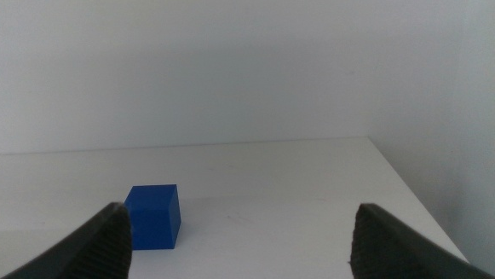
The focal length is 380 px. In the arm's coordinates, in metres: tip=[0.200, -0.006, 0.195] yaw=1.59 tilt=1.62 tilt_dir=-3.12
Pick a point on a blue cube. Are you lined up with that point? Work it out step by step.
Blue cube: pixel (154, 216)
Where the gripper would land if lowered straight down: below the image
Error right in the image ≈ -0.087 m
Error up in the image ≈ 0.245 m
Image right, in the arm's axes = (cos(yaw), sin(yaw)) = (cos(1.59), sin(1.59)) = (-0.019, 1.000)
Image up, in the arm's axes = (-sin(yaw), cos(yaw)) = (-1.000, -0.019)
Move = error right × image right + error up × image up = -0.087 × (-0.019, 1.000) + 0.245 × (-1.000, -0.019) = (-0.243, -0.092) m
Target = tip + move = (0.200, -0.006) + (-0.243, -0.092) = (-0.043, -0.098) m
Distance to move = √((-0.243)² + (-0.092)²) = 0.260 m
Lined up (within 0.02 m)? 0.260 ≥ 0.02, so no
